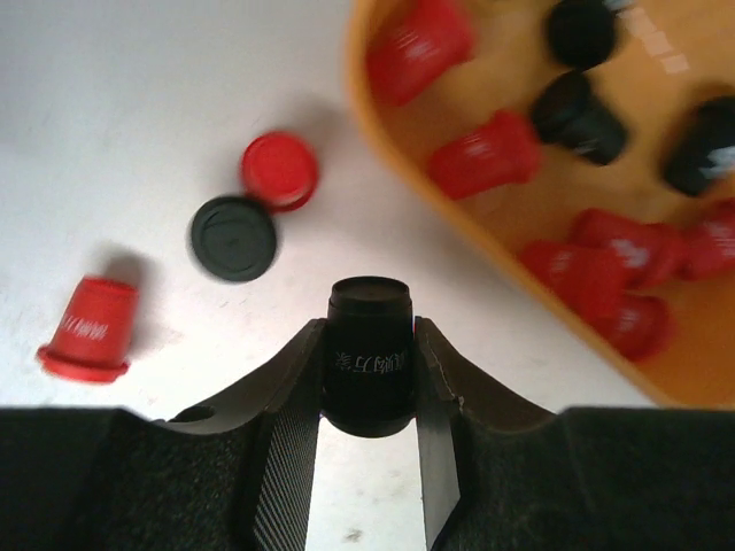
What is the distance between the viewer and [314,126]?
0.214 m

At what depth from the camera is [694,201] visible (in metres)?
0.247

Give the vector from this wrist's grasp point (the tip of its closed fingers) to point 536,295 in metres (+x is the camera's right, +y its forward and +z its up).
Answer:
(0.071, 0.029, 0.011)

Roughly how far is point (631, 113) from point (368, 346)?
20.3cm

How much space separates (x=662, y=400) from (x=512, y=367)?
0.247 ft

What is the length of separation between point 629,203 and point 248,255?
20.2 centimetres

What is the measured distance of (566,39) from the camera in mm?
205

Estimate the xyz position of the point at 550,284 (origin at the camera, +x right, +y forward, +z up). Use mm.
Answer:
(86, 214, -3)

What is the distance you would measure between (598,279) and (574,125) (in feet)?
0.229

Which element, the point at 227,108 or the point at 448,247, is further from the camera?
the point at 448,247

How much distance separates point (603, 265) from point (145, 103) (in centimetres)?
21.9

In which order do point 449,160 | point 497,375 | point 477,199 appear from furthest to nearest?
point 497,375 → point 477,199 → point 449,160

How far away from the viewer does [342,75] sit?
211 mm

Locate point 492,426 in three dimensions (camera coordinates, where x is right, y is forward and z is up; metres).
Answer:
(0.017, 0.064, -0.021)

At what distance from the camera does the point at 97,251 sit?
0.689 feet

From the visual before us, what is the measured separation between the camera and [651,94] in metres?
0.234

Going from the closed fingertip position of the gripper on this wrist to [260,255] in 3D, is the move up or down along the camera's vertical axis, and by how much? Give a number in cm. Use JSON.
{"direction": "up", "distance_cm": 2.7}

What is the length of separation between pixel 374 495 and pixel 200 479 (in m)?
0.225

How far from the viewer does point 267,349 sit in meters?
0.230

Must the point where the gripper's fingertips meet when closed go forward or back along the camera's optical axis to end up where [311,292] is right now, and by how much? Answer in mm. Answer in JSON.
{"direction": "forward", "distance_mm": 78}

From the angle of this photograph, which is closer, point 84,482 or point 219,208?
point 84,482

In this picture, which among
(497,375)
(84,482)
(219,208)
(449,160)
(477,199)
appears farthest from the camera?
(497,375)

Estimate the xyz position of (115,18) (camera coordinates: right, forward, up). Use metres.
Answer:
(-0.111, 0.194, 0.113)

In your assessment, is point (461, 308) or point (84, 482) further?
point (461, 308)

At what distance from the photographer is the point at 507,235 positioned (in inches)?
9.24

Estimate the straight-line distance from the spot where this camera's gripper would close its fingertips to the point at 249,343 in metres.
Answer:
0.098

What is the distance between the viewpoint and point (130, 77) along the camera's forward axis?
0.654 ft
